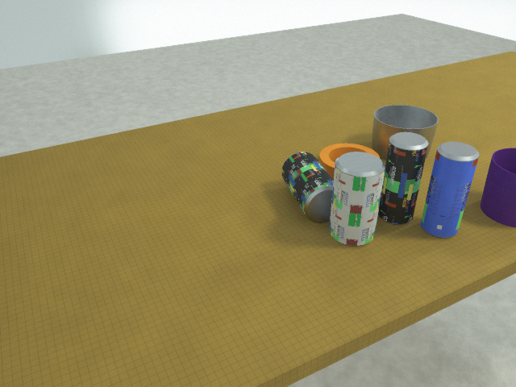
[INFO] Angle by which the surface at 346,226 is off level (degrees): 90
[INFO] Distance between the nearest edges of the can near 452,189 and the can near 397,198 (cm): 1.3
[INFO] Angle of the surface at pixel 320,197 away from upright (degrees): 1
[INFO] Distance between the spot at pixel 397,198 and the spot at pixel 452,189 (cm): 7.8
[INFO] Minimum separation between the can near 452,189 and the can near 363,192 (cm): 7.3
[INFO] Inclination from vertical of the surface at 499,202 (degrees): 3
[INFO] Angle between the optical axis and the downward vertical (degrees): 58
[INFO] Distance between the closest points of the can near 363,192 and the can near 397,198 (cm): 2.7
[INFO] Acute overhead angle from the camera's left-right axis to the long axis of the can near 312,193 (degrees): 75
